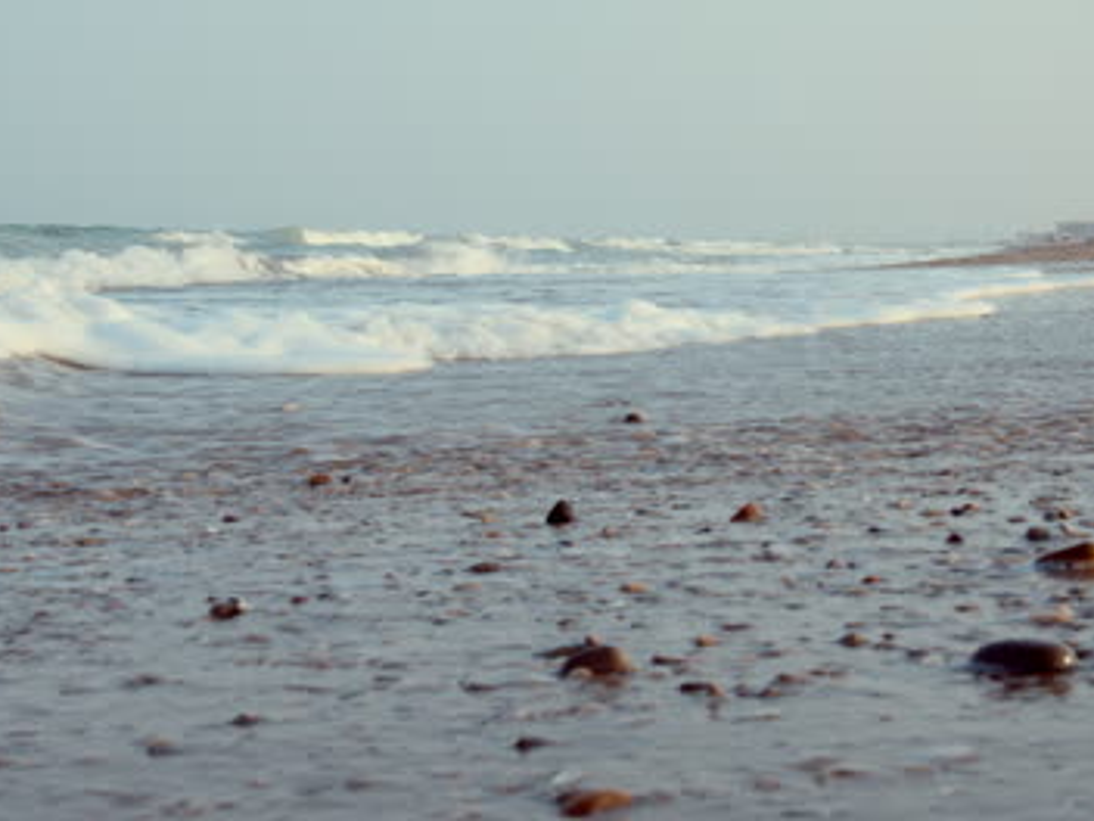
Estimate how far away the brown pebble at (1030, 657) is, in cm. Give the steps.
Opposite edges: (970, 658), (1076, 657)
Real size ≈ 15.2 cm
Size in pixels = √((1076 - 970)² + (658 - 657)²) = 106 px
Focal length ≈ 1620 px
Distance from the camera = focal length × real size / size in pixels = 1620 × 15.2 / 106 = 232.3 cm
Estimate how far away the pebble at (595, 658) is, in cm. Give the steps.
Opposite edges: (560, 665), (632, 665)
Real size ≈ 10.6 cm
Size in pixels = 632 - 560 = 72 px
Distance from the camera = focal length × real size / size in pixels = 1620 × 10.6 / 72 = 238.5 cm
